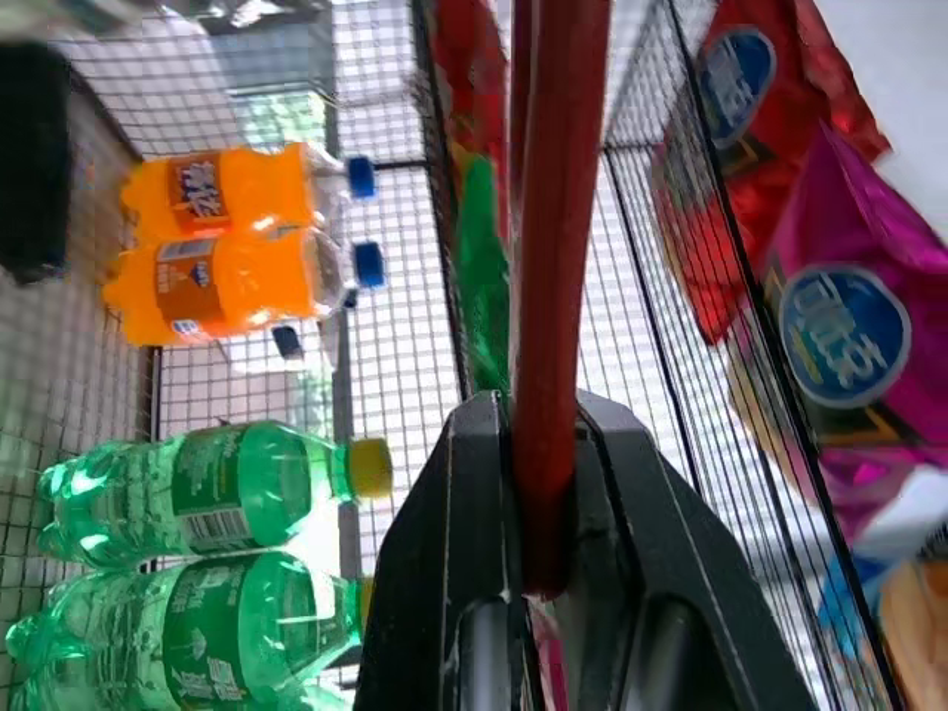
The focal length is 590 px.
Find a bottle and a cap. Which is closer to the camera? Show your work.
Bottle: at (234, 488), depth ~ 28.2 cm
Cap: at (371, 459), depth ~ 31.3 cm
Depths: 28.2 < 31.3
Closer to the camera: bottle
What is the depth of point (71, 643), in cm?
26.1
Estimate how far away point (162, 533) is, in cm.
27.9
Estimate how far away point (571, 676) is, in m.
0.07
